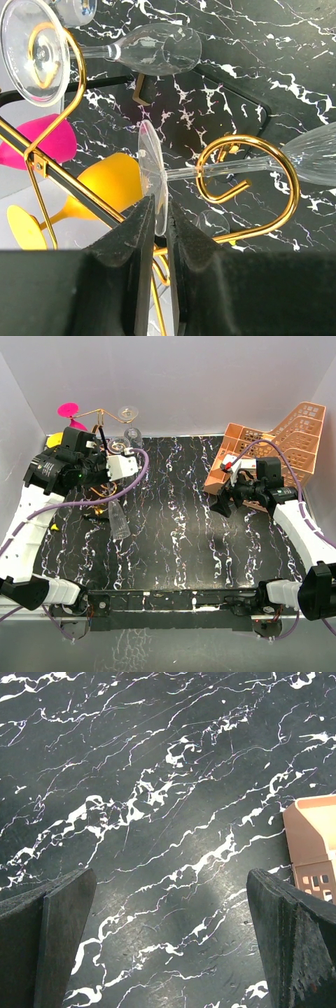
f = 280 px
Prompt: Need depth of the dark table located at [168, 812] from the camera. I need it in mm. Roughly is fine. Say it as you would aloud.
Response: Three hundred thirty-four millimetres.

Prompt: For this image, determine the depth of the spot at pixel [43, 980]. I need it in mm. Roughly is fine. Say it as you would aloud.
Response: Ninety-eight millimetres.

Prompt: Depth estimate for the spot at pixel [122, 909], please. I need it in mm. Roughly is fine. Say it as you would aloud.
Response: Three hundred nineteen millimetres.

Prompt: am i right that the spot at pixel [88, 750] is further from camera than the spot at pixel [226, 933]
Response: Yes.

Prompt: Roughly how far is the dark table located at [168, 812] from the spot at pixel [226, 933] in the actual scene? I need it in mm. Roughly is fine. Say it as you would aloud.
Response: One hundred fifty-five millimetres.

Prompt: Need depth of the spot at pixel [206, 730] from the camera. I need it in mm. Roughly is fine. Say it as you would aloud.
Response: Three hundred forty-eight millimetres.

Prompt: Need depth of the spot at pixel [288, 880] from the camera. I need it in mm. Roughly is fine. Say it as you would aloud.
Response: Three hundred seven millimetres.

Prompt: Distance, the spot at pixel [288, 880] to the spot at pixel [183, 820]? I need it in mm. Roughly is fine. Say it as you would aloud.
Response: One hundred forty millimetres.

